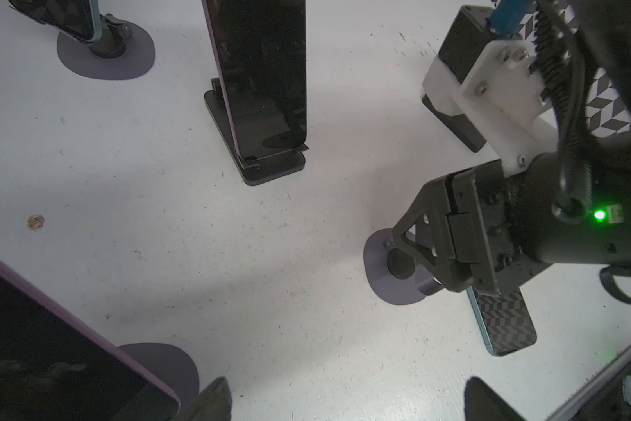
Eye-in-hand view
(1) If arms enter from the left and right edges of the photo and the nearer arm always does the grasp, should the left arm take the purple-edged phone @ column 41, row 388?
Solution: yes
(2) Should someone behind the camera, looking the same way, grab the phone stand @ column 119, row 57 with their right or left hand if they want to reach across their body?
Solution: right
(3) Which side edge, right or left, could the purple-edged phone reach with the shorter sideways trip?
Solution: left
